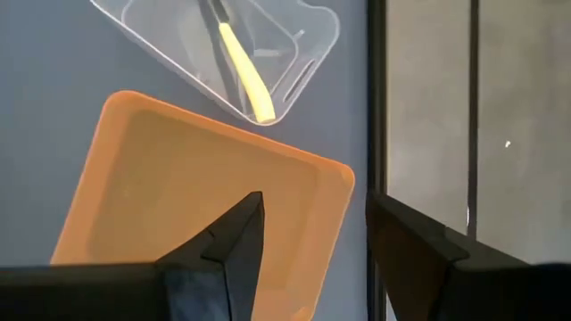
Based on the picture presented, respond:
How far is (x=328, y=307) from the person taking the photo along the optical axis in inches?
15.61

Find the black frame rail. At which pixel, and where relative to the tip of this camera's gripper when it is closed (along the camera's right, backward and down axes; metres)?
[377, 108], offset (0.114, -0.281, -0.087)

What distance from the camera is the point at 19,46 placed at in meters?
0.27

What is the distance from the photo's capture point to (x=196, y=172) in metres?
0.33

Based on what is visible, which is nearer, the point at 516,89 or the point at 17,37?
the point at 17,37

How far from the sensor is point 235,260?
0.222ft

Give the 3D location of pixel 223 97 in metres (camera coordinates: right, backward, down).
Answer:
(-0.073, -0.336, -0.071)

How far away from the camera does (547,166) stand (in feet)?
5.54

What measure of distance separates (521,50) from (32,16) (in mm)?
2049

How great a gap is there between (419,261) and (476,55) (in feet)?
5.67

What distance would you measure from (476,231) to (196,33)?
173.9 centimetres

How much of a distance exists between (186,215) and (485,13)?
179.1 centimetres

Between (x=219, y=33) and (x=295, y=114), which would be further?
(x=295, y=114)

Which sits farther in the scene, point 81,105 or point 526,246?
point 526,246

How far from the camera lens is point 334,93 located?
38.0 cm

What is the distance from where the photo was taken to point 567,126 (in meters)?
1.73

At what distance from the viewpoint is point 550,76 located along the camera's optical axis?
1.64 meters

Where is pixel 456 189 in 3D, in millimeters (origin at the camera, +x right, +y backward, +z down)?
(854, -1433, 155)
